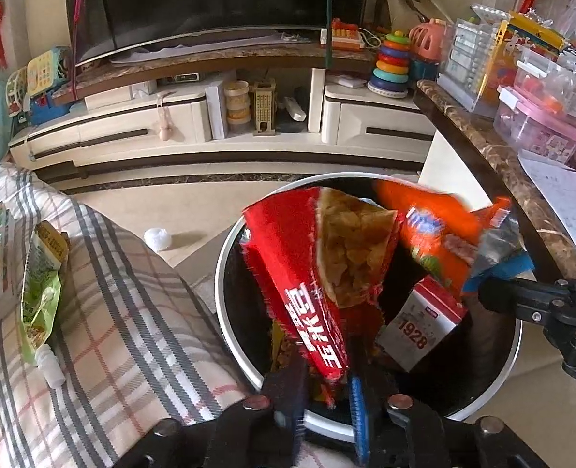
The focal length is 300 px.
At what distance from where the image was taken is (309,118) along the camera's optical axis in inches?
42.07

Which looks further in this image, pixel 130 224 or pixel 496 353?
pixel 130 224

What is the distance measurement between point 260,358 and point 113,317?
107 mm

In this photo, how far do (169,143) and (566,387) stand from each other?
1.547m

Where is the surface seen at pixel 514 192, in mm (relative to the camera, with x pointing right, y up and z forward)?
(338, 76, 359)

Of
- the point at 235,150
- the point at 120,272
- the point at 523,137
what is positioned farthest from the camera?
the point at 235,150

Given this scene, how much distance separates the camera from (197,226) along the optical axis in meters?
0.943

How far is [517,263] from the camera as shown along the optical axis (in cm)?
12.1

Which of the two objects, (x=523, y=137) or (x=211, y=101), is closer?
(x=523, y=137)

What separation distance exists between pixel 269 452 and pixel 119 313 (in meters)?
0.157

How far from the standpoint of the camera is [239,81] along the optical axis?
999mm

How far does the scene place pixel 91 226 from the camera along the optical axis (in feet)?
0.806

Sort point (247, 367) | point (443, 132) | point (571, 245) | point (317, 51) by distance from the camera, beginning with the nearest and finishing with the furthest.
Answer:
point (247, 367), point (571, 245), point (443, 132), point (317, 51)

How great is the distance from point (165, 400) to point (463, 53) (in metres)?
0.788

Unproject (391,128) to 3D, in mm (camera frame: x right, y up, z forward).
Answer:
(351, 381, 970)

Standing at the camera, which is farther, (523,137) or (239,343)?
(523,137)

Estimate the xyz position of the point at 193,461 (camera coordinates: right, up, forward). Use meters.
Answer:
(-0.028, -0.059, 0.060)

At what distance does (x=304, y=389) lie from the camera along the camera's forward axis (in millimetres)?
82

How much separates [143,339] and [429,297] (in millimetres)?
211

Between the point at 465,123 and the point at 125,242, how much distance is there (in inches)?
23.77

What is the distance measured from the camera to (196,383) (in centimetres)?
14.4

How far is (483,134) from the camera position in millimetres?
465

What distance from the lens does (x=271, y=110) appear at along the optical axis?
1.047 metres
